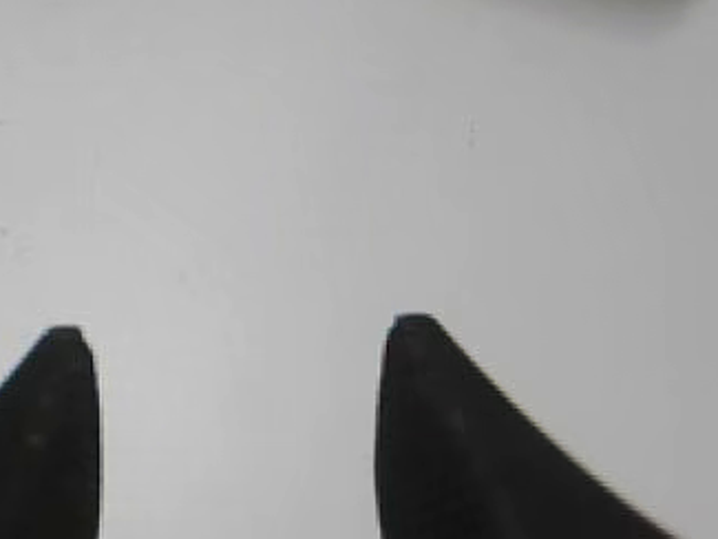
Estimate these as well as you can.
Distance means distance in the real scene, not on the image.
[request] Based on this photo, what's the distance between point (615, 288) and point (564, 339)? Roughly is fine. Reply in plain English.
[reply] The real-world distance between point (615, 288) and point (564, 339) is approximately 3 cm.
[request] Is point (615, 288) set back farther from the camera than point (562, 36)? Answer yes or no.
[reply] no
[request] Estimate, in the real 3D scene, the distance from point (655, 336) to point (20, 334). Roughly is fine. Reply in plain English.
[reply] As the crow flies, point (655, 336) to point (20, 334) is 22 cm.
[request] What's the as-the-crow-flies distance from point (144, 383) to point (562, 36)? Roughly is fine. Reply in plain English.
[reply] The segment joining point (144, 383) and point (562, 36) has a length of 25 cm.
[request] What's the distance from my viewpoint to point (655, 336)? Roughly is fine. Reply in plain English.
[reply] In this image, the depth of point (655, 336) is roughly 40 cm.
